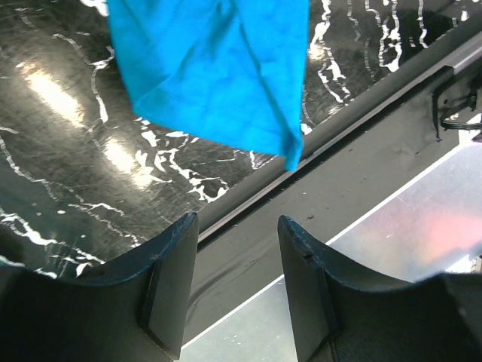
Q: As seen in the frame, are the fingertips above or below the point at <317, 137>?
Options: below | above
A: below
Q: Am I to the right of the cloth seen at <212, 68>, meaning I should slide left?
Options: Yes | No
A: Yes
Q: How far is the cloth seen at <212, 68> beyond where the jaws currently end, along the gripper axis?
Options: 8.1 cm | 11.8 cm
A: 11.8 cm
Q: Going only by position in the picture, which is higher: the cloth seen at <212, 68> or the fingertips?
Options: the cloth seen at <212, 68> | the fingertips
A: the cloth seen at <212, 68>
